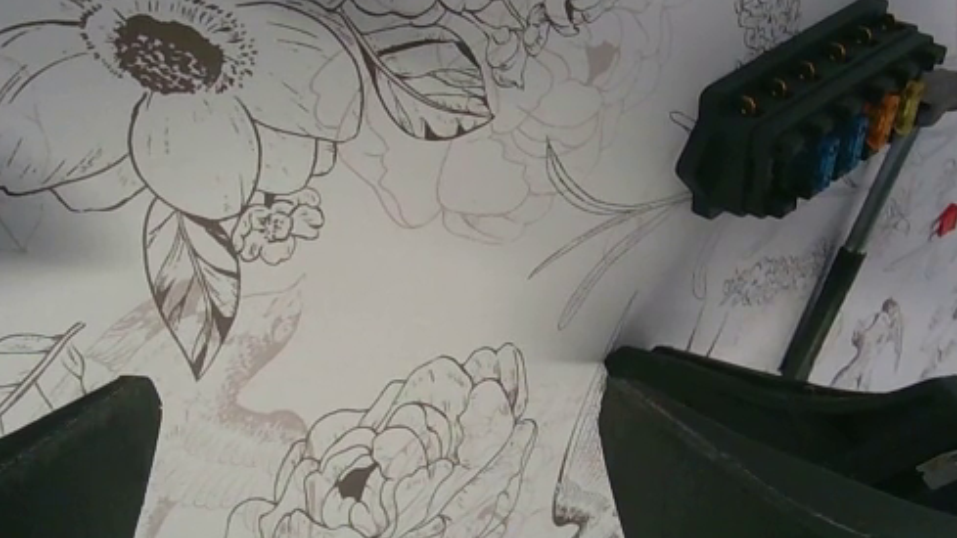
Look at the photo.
Prompt: For the next grasp on the small red fuse @ (946,224), shift left or shift right?
Response: right

Prompt: Estimate how far from the lens the small red fuse @ (946,224) is. (in cm)
Response: 44.2

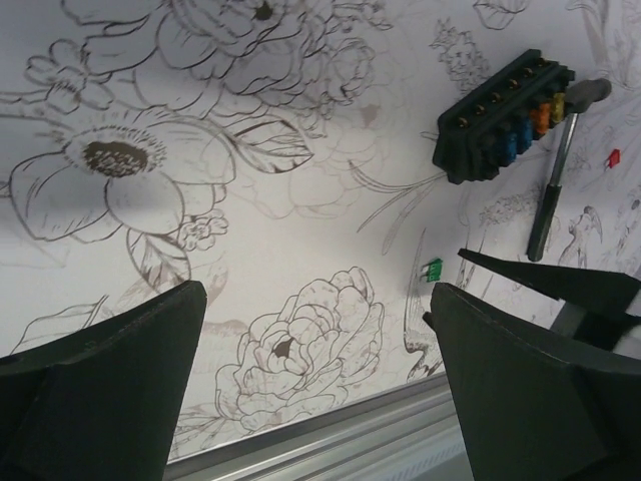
Prompt: For the next grasp on the green fuse @ (433,270), shift left or shift right?
Response: right

Prompt: Estimate how far from the lens the green fuse @ (433,270) is. (in cm)
Response: 31.1

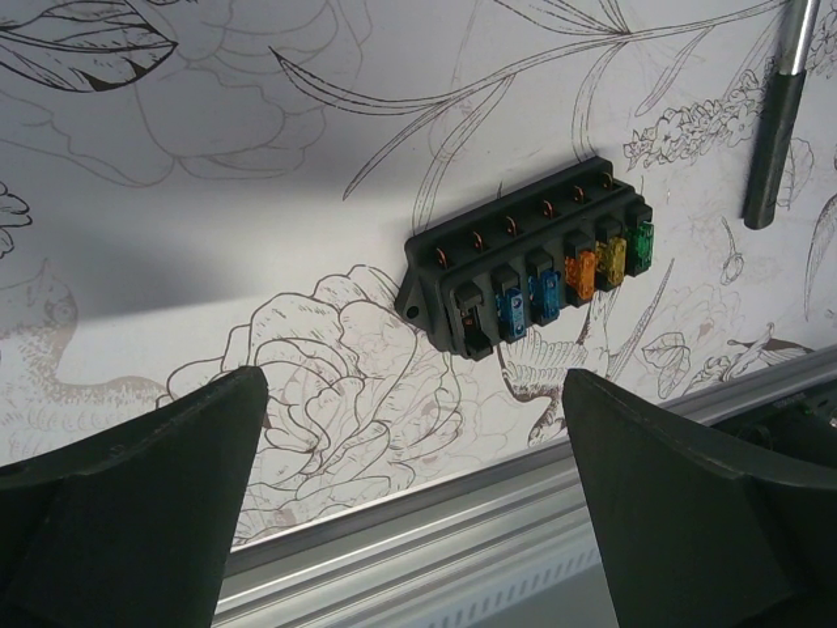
Prompt: For the next grasp on the green fuse @ (641,238), shift left or shift right?
Response: right

Prompt: Estimate how far from the lens the green fuse @ (641,238) is. (in cm)
Response: 20.0

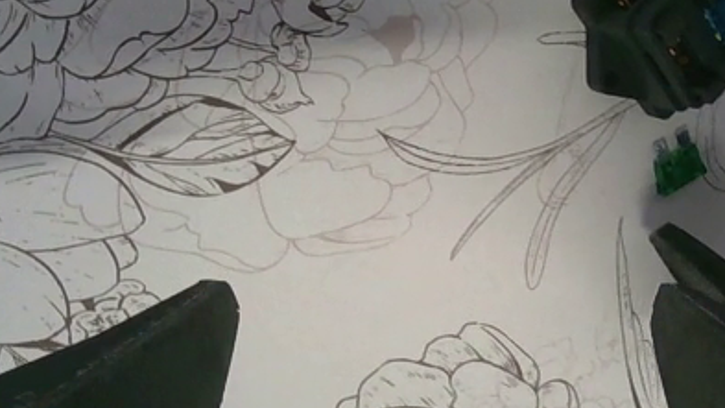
Prompt: For the next grasp on the green fuse @ (676,168), shift left or shift right?
Response: right

Prompt: Estimate how far from the lens the green fuse @ (676,168) is. (in cm)
Response: 25.2

